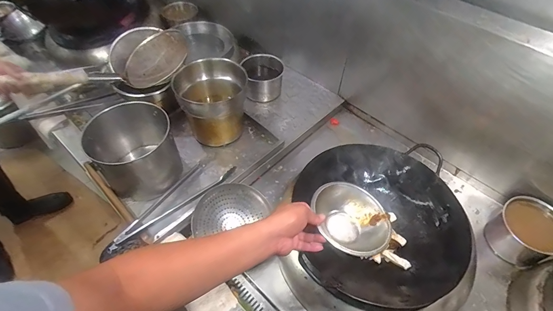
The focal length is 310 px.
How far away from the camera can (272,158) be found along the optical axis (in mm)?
1106

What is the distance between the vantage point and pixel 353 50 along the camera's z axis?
127.4cm

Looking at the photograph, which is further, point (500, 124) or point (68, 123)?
point (68, 123)

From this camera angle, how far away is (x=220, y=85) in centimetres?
110.8

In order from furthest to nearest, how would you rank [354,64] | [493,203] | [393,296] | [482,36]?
[354,64]
[493,203]
[482,36]
[393,296]

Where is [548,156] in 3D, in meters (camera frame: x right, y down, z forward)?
(0.800, 0.004, 0.927)

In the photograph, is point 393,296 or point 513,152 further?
point 513,152

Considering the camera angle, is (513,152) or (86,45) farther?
(86,45)

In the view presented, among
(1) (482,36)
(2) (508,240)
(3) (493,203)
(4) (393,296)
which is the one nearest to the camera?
(4) (393,296)

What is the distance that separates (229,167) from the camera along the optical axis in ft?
3.445

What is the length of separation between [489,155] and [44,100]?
164.8 cm

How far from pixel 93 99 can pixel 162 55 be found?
1.090 ft

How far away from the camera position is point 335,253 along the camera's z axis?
827 mm

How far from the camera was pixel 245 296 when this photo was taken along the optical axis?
2.815ft

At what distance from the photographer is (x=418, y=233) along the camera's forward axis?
82.6 centimetres

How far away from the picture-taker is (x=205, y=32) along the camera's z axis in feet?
4.791

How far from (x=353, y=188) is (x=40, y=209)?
1793 millimetres

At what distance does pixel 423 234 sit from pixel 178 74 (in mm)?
880

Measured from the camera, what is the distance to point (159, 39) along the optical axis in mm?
1171

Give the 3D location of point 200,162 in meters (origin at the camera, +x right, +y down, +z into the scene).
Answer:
(-0.249, 0.023, 1.036)

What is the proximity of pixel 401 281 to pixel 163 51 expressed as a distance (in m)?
1.117

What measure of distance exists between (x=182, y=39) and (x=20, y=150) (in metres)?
1.473

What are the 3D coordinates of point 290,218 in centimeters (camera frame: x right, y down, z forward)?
(2.4, 11.1, 55.4)
